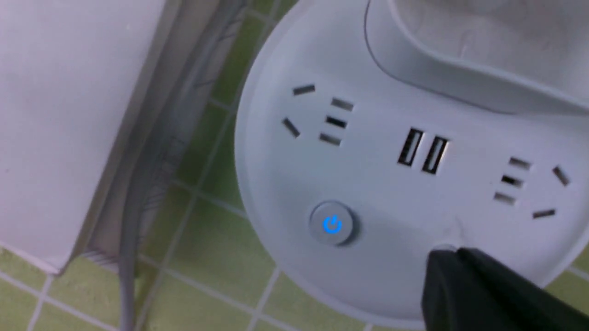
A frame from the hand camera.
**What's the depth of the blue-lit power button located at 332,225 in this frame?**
Approx. 15.6 centimeters.

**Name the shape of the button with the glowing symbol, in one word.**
Round

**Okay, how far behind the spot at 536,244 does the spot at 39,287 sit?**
Approx. 4.0 centimeters.

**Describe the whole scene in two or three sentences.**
A white power strip with angled-slot outlets, two USB ports and a blue-lit power button lies on a green tiled surface. A grey cable runs along the left beside a pale, flat-sided object. A dark, blurry part of the gripper shows at the bottom right.

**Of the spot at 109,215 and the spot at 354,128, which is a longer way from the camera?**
The spot at 109,215.

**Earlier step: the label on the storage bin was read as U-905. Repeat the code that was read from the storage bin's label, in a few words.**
U-905

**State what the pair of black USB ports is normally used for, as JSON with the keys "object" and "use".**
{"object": "USB ports", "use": "charging or powering devices through USB cables"}

